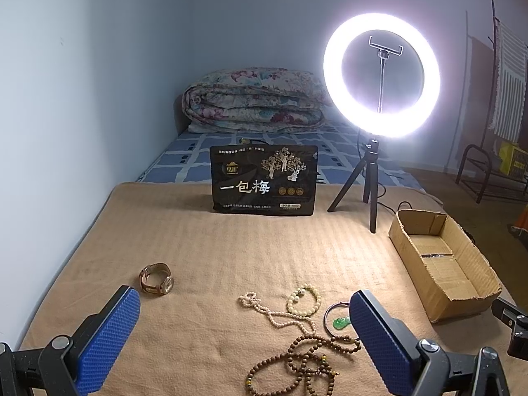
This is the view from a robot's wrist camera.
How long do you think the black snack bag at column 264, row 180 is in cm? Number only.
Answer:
23.5
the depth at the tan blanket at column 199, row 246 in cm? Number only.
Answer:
49.2
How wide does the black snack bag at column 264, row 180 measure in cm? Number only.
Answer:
16.2
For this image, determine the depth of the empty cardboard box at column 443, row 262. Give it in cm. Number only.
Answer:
41.4
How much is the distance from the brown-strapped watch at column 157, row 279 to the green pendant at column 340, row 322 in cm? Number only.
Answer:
30.6
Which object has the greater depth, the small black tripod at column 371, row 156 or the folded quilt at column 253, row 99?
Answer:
folded quilt
